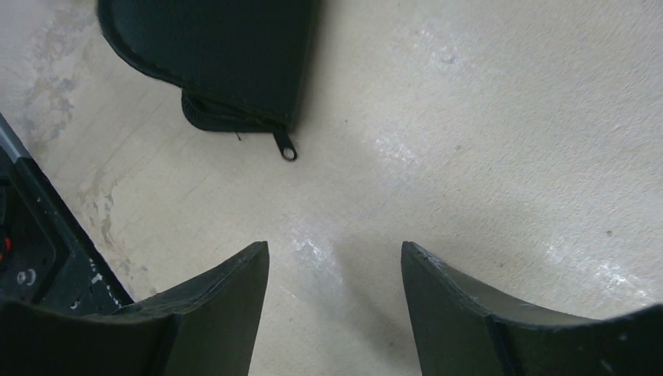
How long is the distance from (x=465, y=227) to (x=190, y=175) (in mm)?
177

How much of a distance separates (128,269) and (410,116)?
0.728 ft

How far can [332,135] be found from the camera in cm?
18.8

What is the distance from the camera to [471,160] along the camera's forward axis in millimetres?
157

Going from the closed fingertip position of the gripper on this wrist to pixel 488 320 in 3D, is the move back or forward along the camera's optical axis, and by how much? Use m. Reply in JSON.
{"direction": "back", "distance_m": 0.083}

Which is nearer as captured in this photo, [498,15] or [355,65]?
[498,15]

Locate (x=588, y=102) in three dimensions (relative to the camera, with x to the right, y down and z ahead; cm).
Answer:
(10.5, -3.8, 14.1)

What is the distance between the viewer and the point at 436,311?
97 millimetres

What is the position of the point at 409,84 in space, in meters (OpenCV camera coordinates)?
(0.037, -0.055, 0.173)

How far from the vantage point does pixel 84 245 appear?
0.265 meters

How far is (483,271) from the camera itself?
0.150 meters

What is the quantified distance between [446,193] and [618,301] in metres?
0.077

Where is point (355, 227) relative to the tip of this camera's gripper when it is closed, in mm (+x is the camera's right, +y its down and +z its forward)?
(11, -8, 28)

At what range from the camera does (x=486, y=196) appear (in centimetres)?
15.3

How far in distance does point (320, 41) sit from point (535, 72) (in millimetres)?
116

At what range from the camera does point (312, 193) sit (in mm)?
189

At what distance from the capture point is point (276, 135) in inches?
7.69

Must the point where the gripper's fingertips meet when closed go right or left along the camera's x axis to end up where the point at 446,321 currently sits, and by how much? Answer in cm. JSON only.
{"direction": "right", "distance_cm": 3.0}

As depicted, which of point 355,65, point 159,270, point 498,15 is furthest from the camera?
point 159,270

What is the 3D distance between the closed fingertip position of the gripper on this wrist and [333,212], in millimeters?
38

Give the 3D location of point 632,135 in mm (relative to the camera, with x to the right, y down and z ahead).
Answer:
(117, -23, 133)

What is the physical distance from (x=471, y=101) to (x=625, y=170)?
67mm

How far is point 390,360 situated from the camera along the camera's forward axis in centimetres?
16.1

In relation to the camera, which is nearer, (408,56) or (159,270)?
(408,56)

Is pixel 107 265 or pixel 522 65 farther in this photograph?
pixel 107 265

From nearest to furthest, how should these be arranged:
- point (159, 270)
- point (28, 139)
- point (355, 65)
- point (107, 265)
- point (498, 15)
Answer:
point (498, 15), point (355, 65), point (159, 270), point (107, 265), point (28, 139)

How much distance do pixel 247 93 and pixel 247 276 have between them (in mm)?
91
